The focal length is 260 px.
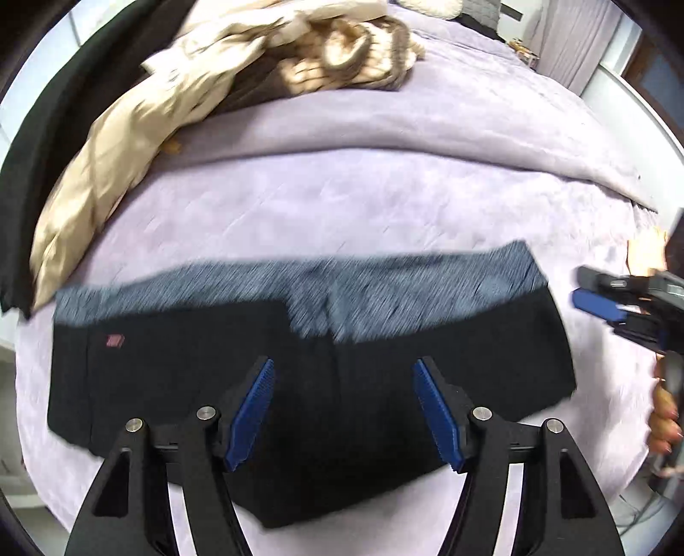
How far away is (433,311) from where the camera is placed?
20.8 centimetres

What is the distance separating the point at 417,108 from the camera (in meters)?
0.29

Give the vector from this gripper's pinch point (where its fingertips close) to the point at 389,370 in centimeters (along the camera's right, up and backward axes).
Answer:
(3.3, -2.3, -5.3)

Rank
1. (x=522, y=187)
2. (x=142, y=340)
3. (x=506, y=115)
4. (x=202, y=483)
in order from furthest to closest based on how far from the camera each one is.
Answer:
1. (x=506, y=115)
2. (x=522, y=187)
3. (x=142, y=340)
4. (x=202, y=483)

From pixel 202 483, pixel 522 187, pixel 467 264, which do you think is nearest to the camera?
pixel 202 483

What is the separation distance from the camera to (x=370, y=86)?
301 millimetres

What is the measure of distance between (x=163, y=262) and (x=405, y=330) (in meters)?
0.24

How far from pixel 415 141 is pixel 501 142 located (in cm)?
12.9

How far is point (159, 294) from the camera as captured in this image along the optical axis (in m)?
0.20

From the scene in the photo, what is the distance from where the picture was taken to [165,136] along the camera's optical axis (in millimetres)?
209

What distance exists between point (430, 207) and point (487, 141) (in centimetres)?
14.3

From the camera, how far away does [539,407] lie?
0.542 feet

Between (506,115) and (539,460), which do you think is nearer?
(539,460)

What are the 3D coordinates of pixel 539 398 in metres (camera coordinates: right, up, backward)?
(0.170, -0.094, -0.168)

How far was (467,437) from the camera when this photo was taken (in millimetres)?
67

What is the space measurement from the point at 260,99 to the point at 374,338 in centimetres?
33.1

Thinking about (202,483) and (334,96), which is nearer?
(202,483)

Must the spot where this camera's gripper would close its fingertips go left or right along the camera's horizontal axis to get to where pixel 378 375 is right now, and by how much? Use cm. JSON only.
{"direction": "right", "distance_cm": 2.5}

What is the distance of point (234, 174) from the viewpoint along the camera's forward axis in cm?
26.1

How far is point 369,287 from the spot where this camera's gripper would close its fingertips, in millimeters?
96

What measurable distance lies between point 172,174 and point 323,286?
0.799 ft

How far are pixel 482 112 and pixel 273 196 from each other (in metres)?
0.36

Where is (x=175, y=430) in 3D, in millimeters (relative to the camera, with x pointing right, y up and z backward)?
(-55, -46, -64)

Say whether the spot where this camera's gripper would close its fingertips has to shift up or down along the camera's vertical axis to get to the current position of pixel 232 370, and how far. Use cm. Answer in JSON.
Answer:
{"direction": "down", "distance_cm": 2.4}

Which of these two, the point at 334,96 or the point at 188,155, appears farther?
the point at 334,96

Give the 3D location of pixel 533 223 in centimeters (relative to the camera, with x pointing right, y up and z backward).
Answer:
(22.9, 8.2, -25.1)

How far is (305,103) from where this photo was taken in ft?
0.92
